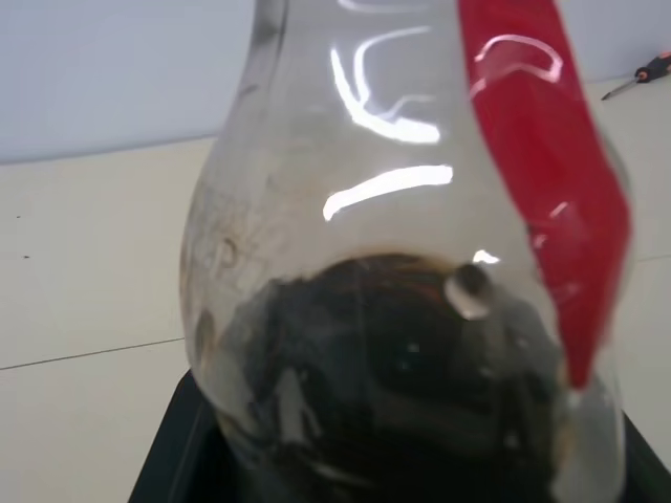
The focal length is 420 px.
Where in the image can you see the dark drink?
(398, 367)

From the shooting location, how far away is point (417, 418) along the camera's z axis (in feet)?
0.312

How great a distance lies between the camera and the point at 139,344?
199 millimetres

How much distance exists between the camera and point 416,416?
0.095 meters

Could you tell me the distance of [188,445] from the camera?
0.204 ft

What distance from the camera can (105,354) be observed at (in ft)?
0.641

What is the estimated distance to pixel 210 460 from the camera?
0.064 metres
